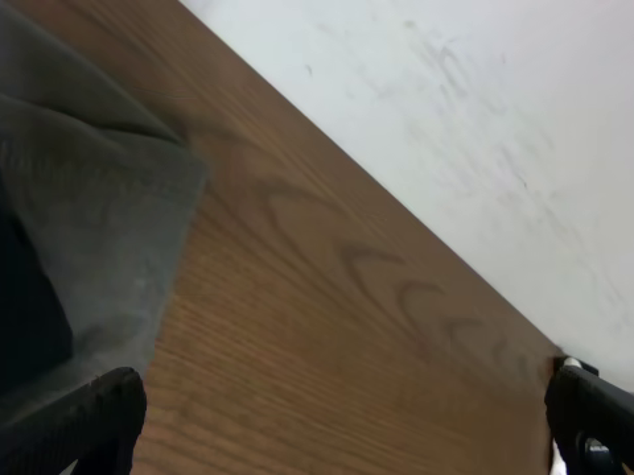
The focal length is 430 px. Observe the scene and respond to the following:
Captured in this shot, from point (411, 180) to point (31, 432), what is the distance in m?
0.437

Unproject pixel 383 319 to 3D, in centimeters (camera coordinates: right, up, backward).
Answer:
(7.1, -8.7, -45.0)

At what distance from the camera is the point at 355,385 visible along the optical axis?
406 millimetres

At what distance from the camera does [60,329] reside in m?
0.206

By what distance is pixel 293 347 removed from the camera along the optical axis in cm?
36.4

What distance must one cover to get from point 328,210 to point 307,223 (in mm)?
33

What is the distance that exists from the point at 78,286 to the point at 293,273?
19.0cm

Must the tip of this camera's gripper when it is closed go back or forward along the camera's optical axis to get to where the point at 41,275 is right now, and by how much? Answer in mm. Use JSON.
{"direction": "forward", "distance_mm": 106}

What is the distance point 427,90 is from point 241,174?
6.78 inches

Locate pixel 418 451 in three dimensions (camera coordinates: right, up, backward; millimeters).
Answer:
(108, -230, -450)

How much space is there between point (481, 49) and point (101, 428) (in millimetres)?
333

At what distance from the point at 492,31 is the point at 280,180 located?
0.675 feet

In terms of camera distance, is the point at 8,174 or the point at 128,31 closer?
the point at 8,174

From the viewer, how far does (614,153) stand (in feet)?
1.176

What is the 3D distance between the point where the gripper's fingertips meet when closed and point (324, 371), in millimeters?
300

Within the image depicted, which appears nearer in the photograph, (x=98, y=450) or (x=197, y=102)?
(x=98, y=450)

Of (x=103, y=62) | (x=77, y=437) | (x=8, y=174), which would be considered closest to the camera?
(x=77, y=437)

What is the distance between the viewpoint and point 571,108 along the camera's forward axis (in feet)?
1.090

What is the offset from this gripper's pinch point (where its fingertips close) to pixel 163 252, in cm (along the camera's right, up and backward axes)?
(-9.1, 2.5, -15.1)

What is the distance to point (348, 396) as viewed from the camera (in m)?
0.396

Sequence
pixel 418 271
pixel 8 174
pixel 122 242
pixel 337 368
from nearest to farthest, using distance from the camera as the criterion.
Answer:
pixel 8 174 < pixel 122 242 < pixel 337 368 < pixel 418 271

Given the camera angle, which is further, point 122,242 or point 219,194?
point 219,194

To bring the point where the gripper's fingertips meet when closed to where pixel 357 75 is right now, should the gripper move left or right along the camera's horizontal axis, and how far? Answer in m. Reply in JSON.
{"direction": "right", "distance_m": 0.029}

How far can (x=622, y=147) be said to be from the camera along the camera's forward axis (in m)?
0.351

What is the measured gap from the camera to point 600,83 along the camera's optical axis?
30.7cm

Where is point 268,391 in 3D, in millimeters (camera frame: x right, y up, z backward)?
(-37, -121, -340)

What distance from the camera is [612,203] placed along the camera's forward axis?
0.413m
